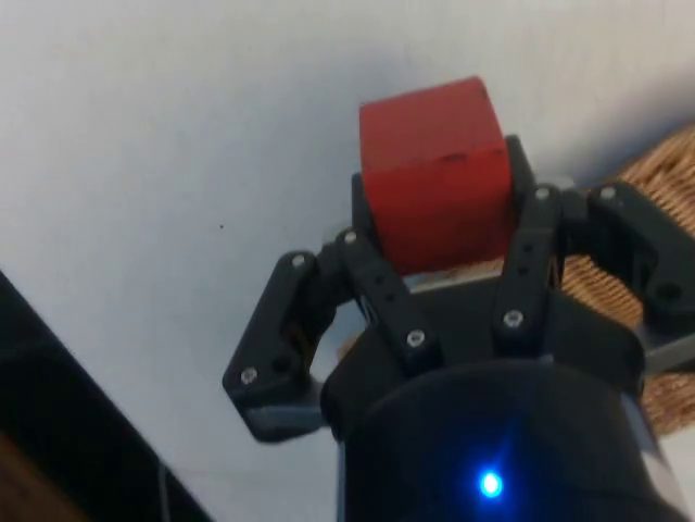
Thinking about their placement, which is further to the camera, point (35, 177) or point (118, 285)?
point (118, 285)

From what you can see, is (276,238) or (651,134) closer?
(651,134)

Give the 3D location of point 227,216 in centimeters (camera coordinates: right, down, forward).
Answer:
(-8.0, -3.7, 43.0)

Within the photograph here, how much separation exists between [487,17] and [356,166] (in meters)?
0.111

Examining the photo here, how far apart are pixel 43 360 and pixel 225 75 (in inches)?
34.94

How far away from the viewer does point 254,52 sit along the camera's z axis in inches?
14.00

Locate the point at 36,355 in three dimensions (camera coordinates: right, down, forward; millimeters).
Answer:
(-514, 134, 1093)

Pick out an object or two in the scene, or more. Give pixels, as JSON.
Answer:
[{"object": "red block", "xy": [434, 179]}]

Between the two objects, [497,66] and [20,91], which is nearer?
[497,66]

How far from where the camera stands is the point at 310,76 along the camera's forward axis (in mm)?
362

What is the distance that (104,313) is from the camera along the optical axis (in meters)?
0.501

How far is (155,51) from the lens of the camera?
361 mm

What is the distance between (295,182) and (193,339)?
0.173 meters

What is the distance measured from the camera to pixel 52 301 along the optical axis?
49.8 cm

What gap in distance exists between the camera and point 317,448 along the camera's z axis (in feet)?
1.944

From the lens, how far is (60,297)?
49.4 cm

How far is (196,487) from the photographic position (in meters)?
0.655

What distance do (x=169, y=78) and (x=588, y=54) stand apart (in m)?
0.224
